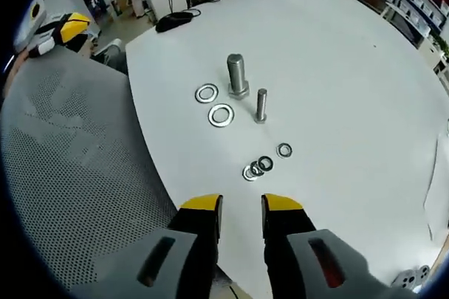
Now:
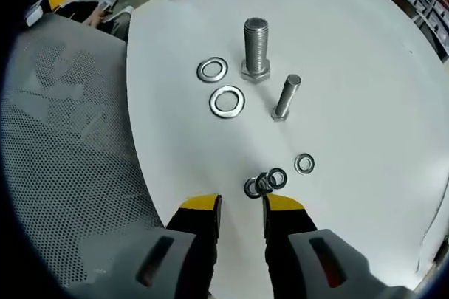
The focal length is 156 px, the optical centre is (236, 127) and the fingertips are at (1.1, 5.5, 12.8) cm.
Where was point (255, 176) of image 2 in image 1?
[249, 165]
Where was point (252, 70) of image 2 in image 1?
[237, 90]
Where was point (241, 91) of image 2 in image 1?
[230, 107]
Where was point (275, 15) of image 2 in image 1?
[250, 41]
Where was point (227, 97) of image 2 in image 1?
[220, 112]
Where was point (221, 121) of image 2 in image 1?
[218, 130]
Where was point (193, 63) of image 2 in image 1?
[190, 90]
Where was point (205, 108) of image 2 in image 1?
[205, 122]
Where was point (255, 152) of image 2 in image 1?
[246, 148]
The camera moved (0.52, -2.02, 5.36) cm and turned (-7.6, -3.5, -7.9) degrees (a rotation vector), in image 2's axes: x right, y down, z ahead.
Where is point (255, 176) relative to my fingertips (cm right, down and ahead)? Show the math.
In image 1: (249, 165)
Lens distortion: small
Corrected for the turn = (249, 165) rotated by (7.6, 3.5, 7.9) degrees = (254, 146)
Shift in y = 146 - 176 = -30 px
Pixels from centre = 146 - 127 = 19 px
Depth = (focal length × move down - pixels from centre × move ahead) / shift = (156 × (-2.02) - 19 × 5.36) / (-30) = (-315.12 - 101.84) / (-30) = -416.96 / (-30) = 13.9 cm
Right of the camera ≈ 1.8 cm
Down from the camera ≈ 4.6 cm
From the fingertips = (right, down, depth) - fingertips = (1.8, 4.6, 13.9) - (1.1, 5.5, 12.8) = (0.7, -0.9, 1.1) cm
Between the fingers? maybe
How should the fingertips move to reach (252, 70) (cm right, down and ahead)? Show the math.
In image 1: (237, 90)
Lens distortion: small
Corrected for the turn = (237, 90) rotated by (7.6, 3.5, 7.9) degrees = (254, 68)
Shift in x = 254 - 252 = 2 px, too small to triangulate
Estimated depth ≈ 14.6 cm
Right of the camera ≈ 1.6 cm
Down from the camera ≈ -5.6 cm
From the fingertips = (right, down, depth) - fingertips = (1.6, -5.6, 14.6) - (1.1, 5.5, 12.8) = (0.5, -11.1, 1.8) cm
Between the fingers? no
